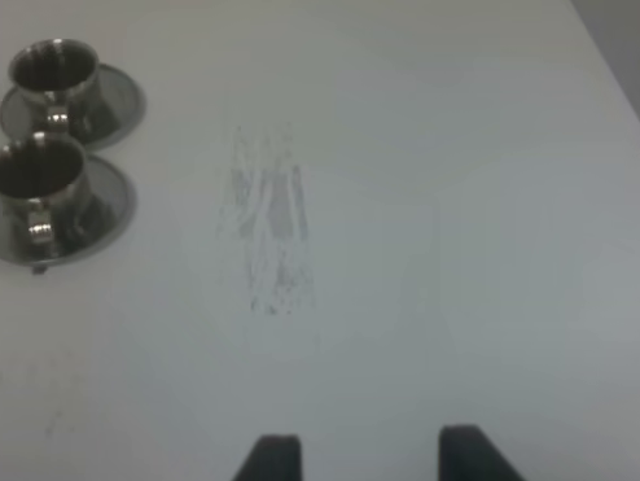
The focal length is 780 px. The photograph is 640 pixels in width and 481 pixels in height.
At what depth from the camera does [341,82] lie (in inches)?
23.08

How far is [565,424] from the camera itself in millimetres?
397

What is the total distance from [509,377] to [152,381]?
190mm

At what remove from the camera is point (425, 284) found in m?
0.458

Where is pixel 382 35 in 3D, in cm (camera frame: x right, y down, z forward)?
(5.0, -16.1, 62.6)

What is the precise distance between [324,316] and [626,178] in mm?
229

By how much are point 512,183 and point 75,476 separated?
31.9 cm

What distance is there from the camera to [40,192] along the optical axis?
1.538 feet

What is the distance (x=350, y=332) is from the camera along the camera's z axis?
0.434m

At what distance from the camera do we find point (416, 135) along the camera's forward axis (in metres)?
0.547

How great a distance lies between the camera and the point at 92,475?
37.6 cm

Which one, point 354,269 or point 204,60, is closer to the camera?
point 354,269

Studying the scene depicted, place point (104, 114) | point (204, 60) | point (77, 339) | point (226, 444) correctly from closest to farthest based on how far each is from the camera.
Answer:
point (226, 444) → point (77, 339) → point (104, 114) → point (204, 60)

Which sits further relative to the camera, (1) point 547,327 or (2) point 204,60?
(2) point 204,60

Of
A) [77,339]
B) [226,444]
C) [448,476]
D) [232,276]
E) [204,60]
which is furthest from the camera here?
[204,60]

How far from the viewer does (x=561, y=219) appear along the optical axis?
0.492 metres

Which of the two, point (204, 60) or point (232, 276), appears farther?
point (204, 60)

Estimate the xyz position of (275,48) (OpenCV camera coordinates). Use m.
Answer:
(-0.034, -0.148, 0.613)

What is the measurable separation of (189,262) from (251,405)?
0.105 m

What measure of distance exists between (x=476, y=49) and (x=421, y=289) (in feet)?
0.802

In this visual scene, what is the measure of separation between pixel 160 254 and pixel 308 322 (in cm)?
10.3

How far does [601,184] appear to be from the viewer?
0.513 m

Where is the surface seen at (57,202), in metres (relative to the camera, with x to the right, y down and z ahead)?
(-0.148, -0.021, 0.448)
